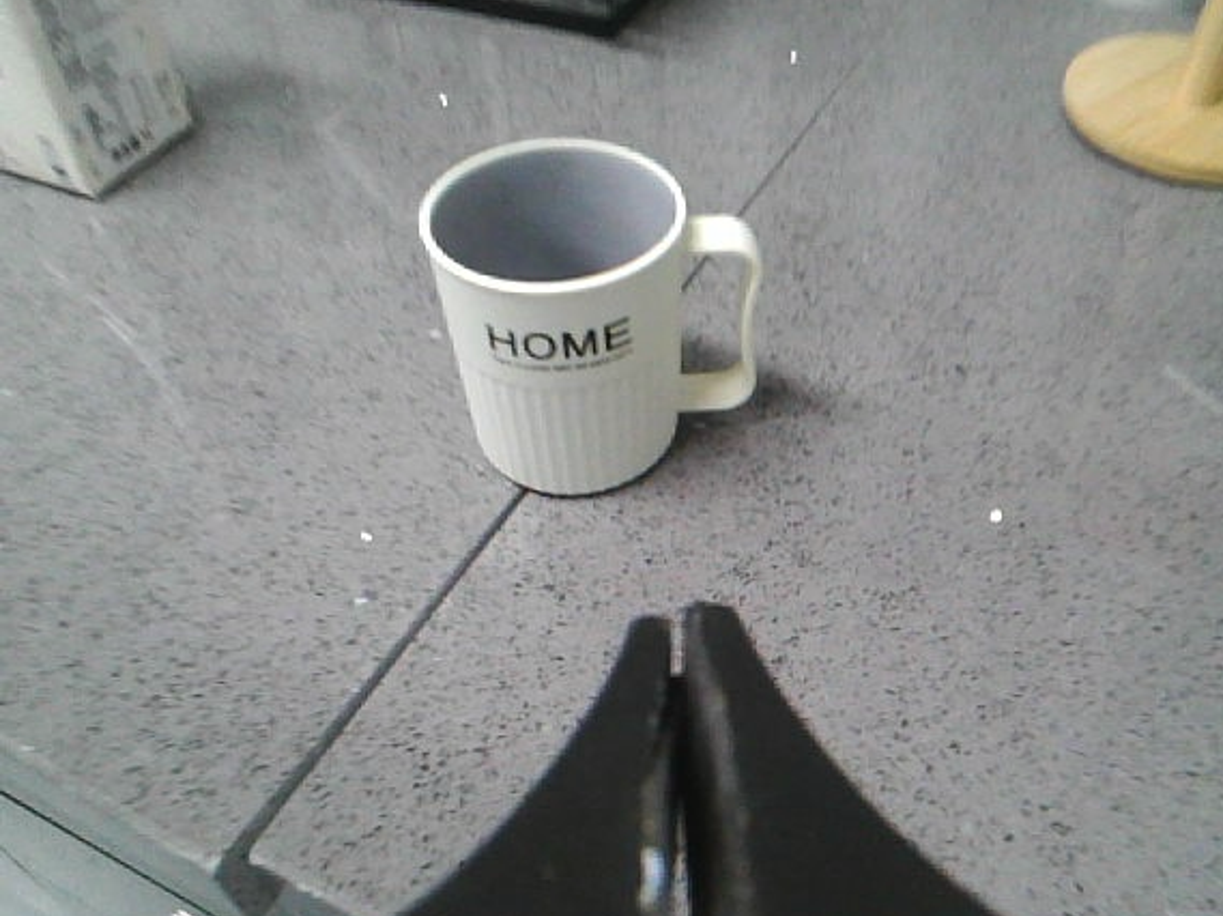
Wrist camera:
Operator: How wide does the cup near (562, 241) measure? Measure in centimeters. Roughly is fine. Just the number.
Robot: 10
